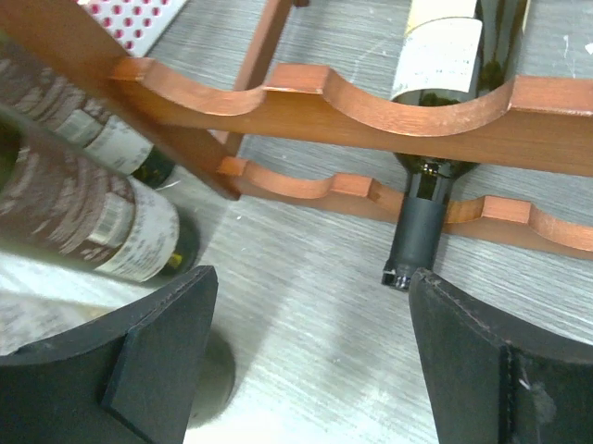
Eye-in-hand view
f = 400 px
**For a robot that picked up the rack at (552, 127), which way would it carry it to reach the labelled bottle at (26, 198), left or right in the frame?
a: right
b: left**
b: left

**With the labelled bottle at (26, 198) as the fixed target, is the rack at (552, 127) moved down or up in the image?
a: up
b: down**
b: down

